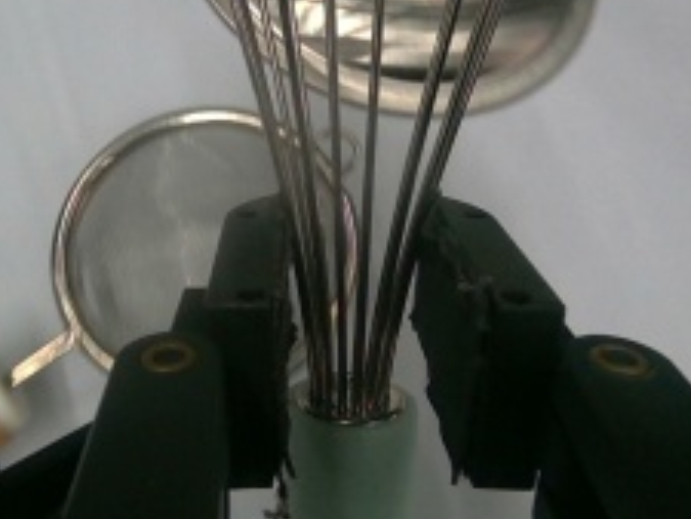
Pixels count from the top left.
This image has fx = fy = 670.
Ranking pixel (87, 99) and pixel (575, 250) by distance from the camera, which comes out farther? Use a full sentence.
Between pixel (87, 99) and pixel (575, 250), the more distant from the lens is pixel (575, 250).

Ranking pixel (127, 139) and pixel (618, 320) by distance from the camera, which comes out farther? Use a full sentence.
Between pixel (127, 139) and pixel (618, 320), the more distant from the lens is pixel (618, 320).

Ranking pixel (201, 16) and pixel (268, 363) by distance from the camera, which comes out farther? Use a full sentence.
Between pixel (201, 16) and pixel (268, 363), the more distant from the lens is pixel (201, 16).

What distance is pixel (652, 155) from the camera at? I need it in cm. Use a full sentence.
Along the camera's viewing axis, pixel (652, 155) is 22.2 cm out.

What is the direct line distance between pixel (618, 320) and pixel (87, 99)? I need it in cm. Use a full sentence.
The Euclidean distance from pixel (618, 320) to pixel (87, 99) measures 16.5 cm.

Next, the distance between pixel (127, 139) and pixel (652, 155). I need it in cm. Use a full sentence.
From pixel (127, 139) to pixel (652, 155) it is 16.4 cm.

